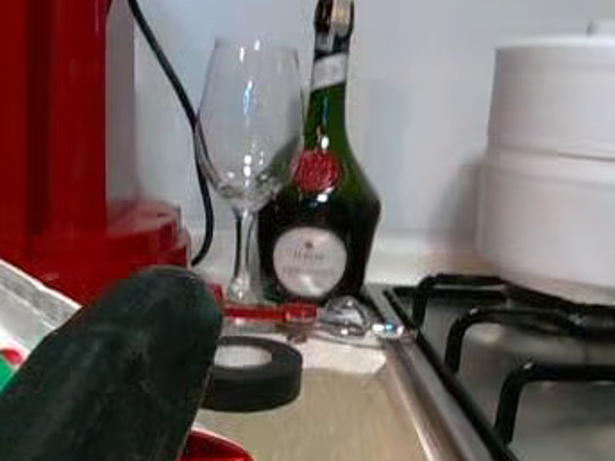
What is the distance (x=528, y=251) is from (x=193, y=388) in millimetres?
416

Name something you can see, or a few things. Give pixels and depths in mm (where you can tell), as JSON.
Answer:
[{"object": "dark bottle", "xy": [311, 188], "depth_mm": 544}, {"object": "wine glass", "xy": [249, 143]}]

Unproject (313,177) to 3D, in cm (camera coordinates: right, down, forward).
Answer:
(0.6, -4.0, 54.5)

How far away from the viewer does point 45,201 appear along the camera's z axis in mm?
458

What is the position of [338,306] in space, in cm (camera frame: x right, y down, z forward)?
(2.4, 5.6, 52.9)

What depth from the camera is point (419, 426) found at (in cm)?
36.3

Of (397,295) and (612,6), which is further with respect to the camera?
(612,6)

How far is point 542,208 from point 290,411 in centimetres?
21.6

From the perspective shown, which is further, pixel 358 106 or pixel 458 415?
pixel 358 106

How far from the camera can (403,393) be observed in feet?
1.332

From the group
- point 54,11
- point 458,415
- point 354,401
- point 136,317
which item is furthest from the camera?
point 54,11

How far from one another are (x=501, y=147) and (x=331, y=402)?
0.737 feet

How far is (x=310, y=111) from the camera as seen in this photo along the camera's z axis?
1.866 ft

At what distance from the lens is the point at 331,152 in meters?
0.554

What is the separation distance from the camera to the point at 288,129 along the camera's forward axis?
0.549 metres

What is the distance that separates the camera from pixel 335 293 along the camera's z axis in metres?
0.560

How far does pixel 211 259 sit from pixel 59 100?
19.9 centimetres

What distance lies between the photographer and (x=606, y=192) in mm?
438
